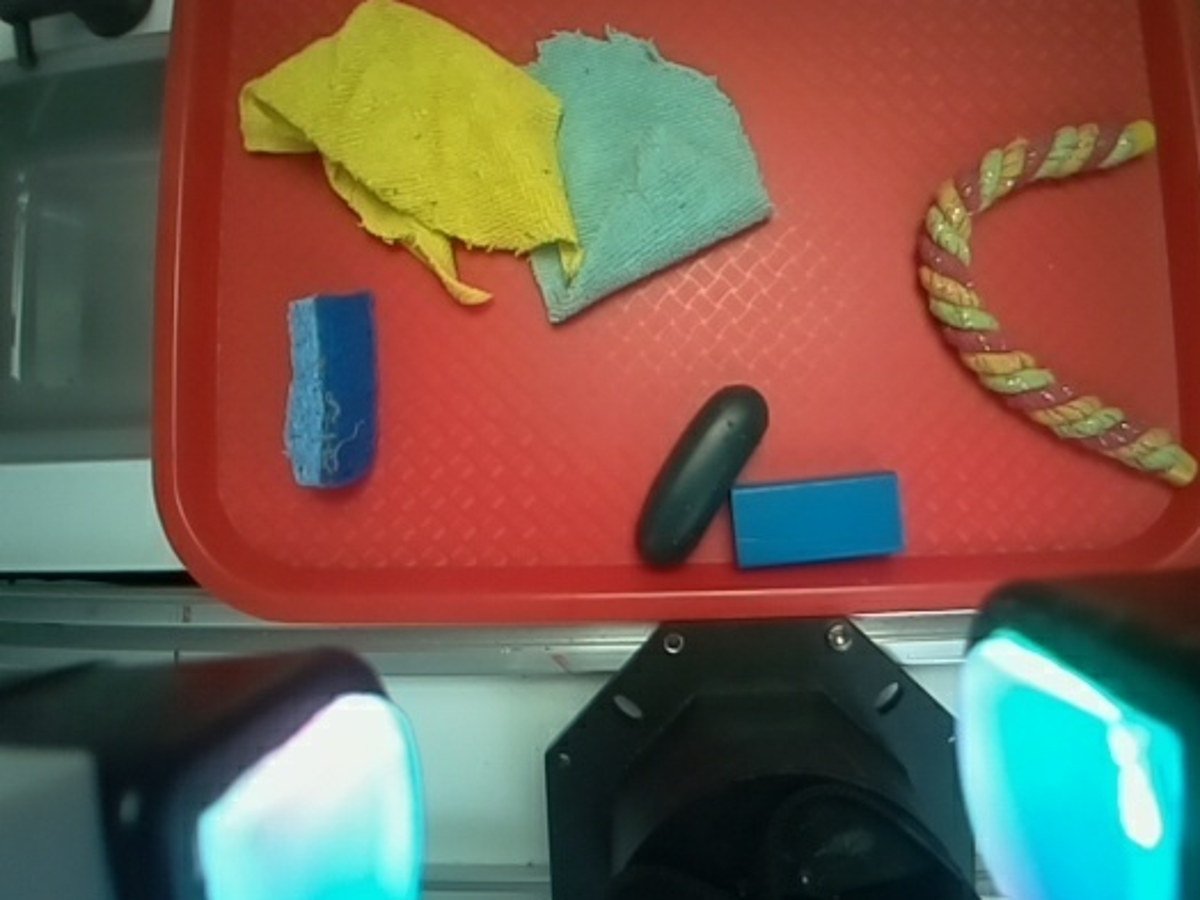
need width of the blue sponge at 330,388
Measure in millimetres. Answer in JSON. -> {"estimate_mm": 29}
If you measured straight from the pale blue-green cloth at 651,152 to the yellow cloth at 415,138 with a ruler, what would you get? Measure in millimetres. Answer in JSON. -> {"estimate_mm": 84}
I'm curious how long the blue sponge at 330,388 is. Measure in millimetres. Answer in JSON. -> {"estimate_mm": 68}
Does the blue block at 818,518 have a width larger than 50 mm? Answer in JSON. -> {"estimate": false}
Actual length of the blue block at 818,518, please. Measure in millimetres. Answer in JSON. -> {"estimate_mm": 59}
